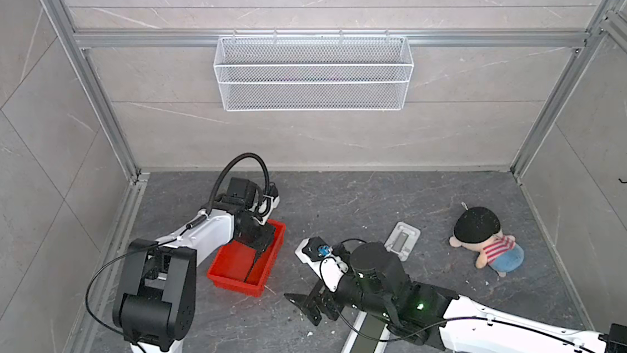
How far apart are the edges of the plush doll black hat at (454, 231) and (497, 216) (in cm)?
11.0
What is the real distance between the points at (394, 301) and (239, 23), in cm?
70.5
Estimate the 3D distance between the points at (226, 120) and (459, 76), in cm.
63.2
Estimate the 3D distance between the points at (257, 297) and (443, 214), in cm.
56.2
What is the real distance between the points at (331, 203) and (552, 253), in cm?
62.0
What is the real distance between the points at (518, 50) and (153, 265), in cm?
95.9
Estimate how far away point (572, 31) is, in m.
0.94
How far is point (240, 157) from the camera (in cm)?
82.2
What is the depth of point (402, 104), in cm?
95.9
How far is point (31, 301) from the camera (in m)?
0.78
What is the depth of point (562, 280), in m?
1.05
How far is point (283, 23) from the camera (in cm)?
92.5
